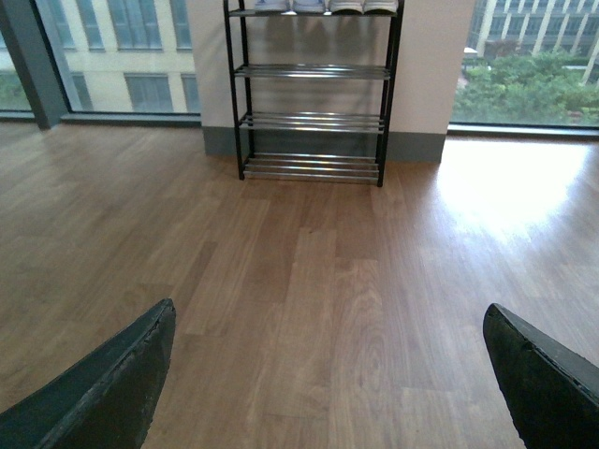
The distance from the camera to the surface at (511, 380) comes out to 8.7 centimetres.
Along the camera's viewing axis, the surface at (401, 270) is 90.4 centimetres out.
Out of the surface at (371, 210) and the surface at (299, 176), closest to the camera is the surface at (371, 210).
From the viewpoint of this photo, the surface at (230, 214) is 112.2 centimetres away.
